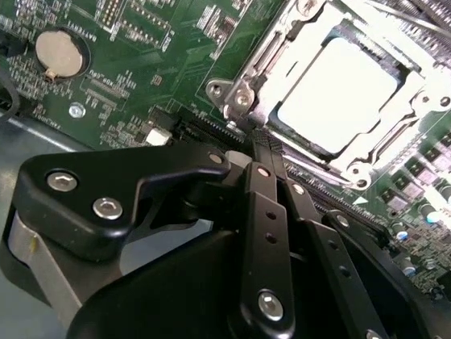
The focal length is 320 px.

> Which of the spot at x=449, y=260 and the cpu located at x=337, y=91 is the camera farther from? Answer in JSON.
{"result": "spot at x=449, y=260"}
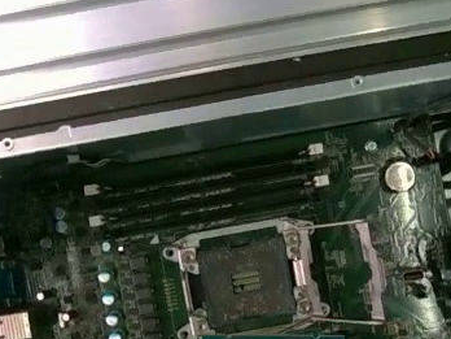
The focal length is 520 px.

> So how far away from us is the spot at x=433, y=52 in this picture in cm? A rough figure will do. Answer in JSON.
{"result_cm": 20}
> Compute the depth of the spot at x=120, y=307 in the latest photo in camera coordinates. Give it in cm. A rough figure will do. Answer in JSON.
{"result_cm": 34}
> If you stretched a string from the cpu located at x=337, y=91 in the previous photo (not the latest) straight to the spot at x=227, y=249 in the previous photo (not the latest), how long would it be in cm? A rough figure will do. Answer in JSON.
{"result_cm": 9}
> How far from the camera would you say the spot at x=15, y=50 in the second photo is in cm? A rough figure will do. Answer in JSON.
{"result_cm": 38}
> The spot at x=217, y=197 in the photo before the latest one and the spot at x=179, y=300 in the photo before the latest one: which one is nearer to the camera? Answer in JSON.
{"result": "spot at x=179, y=300 in the photo before the latest one"}
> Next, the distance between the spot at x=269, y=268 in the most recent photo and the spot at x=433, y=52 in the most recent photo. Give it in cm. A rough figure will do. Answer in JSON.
{"result_cm": 18}
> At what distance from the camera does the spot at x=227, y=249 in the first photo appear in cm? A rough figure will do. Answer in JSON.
{"result_cm": 8}
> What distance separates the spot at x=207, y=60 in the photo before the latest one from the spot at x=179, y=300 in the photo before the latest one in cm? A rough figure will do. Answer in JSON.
{"result_cm": 11}
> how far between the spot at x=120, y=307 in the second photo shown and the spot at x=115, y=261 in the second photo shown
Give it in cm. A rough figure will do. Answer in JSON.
{"result_cm": 3}
